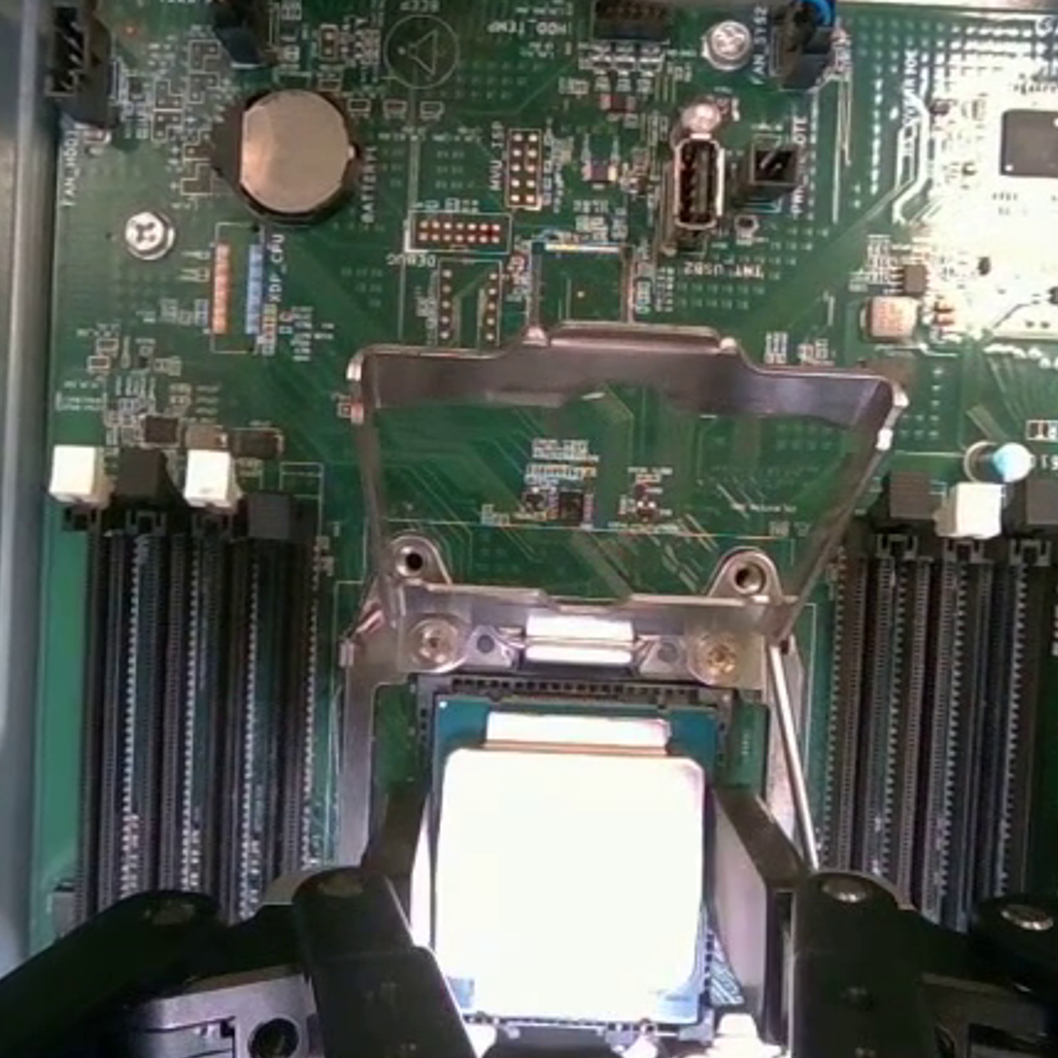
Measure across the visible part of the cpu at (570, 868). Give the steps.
Real size ≈ 4.4 cm
Edges: (563, 1019), (576, 755)
Size in the image = √((576 − 563)² + (1019 − 755)²) = 264 px
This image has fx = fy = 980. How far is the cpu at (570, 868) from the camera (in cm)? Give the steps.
Depth = focal length × real size / size in the image = 980 × 4.4 / 264 = 16.3 cm
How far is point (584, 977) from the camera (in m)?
0.157
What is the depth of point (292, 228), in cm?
16.3
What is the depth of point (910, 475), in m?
0.143
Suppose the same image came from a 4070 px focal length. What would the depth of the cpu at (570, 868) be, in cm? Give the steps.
Depth = focal length × real size / size in the image = 4070 × 4.4 / 264 = 67.8 cm
